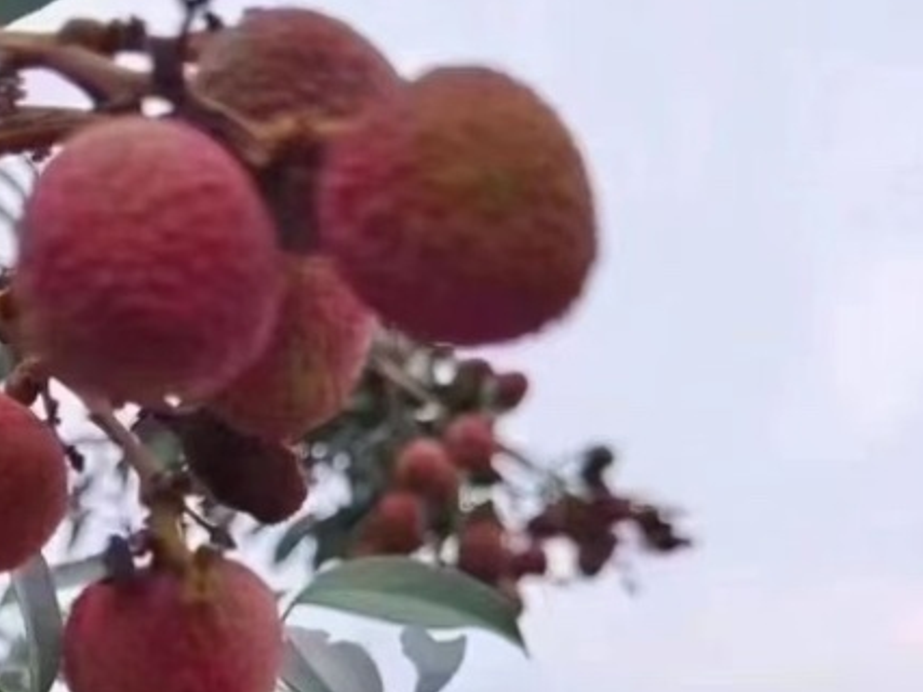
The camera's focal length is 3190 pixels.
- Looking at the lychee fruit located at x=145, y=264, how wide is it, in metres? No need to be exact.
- 0.03 metres
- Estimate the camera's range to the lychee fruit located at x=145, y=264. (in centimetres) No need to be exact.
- 35 centimetres
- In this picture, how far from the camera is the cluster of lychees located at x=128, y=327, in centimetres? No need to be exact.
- 35 centimetres
